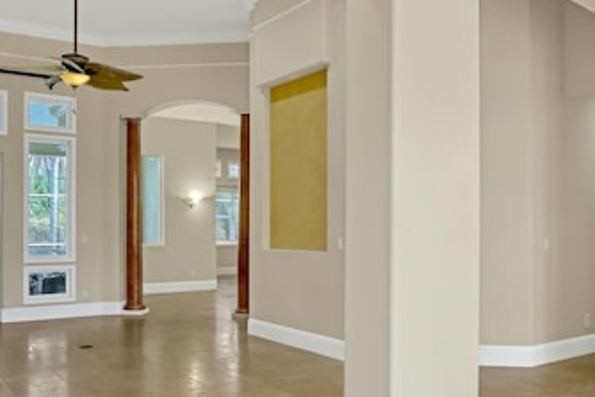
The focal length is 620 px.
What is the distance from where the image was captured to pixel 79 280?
8926 mm

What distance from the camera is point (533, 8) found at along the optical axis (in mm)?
6020

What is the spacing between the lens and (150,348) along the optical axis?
684 centimetres

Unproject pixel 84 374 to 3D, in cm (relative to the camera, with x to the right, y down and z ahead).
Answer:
(-194, 161, 563)

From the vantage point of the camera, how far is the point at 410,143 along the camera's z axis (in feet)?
10.2

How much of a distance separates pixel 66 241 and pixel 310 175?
167 inches

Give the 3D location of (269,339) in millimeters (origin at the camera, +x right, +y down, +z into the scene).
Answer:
(-317, 1626, 7087)

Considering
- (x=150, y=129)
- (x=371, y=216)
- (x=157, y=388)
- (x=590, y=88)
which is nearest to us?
(x=371, y=216)

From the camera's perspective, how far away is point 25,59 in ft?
28.0

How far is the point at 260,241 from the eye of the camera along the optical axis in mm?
7230

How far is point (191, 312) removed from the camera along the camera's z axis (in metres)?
9.48

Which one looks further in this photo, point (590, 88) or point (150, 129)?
point (150, 129)

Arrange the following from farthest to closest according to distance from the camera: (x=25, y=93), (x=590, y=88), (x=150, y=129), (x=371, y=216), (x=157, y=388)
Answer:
(x=150, y=129), (x=25, y=93), (x=590, y=88), (x=157, y=388), (x=371, y=216)

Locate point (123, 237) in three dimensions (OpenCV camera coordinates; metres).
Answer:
(-2.58, 0.59, 9.19)

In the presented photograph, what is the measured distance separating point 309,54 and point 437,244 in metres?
3.73

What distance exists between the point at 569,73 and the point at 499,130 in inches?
39.7

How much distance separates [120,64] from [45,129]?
4.56ft

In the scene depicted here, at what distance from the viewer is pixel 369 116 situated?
3181 millimetres

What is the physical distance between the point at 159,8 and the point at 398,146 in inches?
220

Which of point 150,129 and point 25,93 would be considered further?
point 150,129

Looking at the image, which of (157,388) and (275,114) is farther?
(275,114)

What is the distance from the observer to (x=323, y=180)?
6.43 m

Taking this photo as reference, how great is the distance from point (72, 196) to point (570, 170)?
21.6 feet
